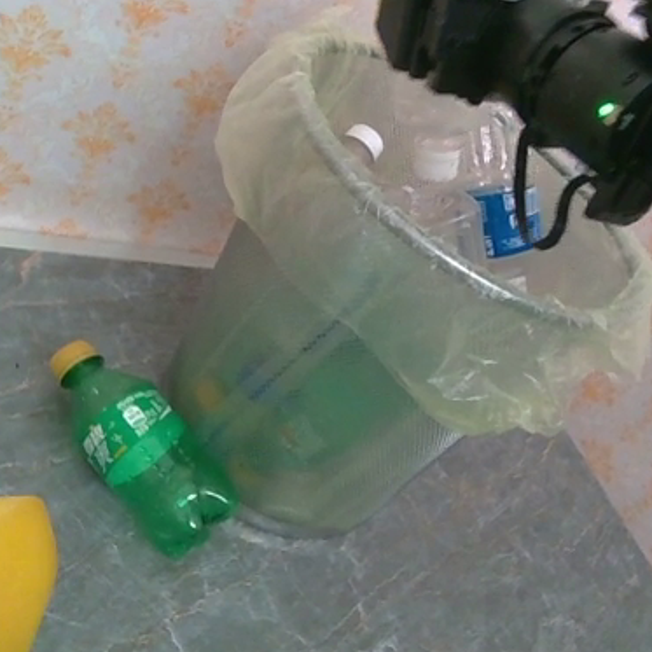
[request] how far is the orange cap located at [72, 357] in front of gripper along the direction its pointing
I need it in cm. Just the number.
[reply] 32.3
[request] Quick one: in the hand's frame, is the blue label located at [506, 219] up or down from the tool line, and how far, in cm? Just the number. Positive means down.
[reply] 11.0
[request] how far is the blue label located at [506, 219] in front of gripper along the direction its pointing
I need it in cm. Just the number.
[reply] 39.6
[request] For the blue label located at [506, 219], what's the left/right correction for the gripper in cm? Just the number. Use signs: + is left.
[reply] -8.0
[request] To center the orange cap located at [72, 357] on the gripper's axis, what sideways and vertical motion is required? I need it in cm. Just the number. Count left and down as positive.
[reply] 22.0, 18.4
